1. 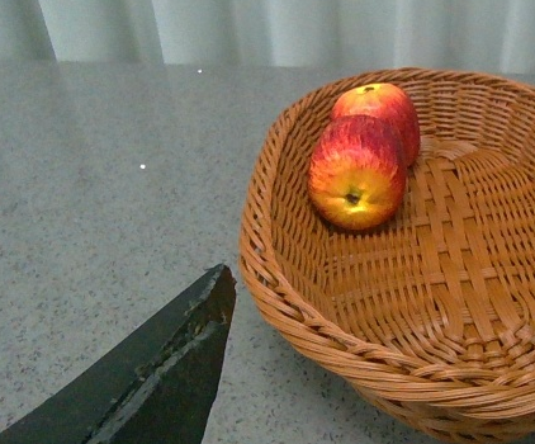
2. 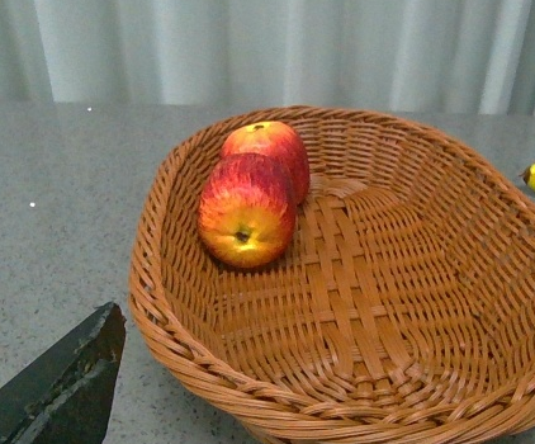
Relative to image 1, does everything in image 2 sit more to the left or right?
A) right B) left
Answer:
B)
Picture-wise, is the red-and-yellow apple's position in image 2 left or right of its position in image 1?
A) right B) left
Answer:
B)
